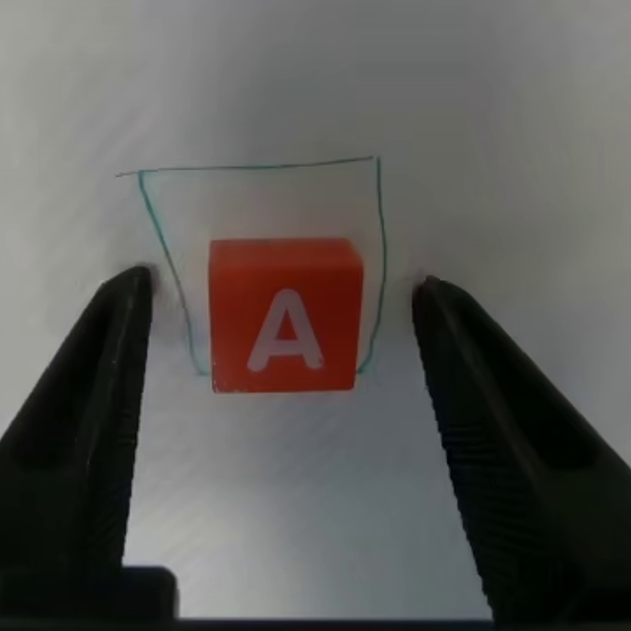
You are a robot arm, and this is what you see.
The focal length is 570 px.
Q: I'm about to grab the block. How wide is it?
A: 2.9 cm.
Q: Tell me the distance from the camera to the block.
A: 10.9 cm.
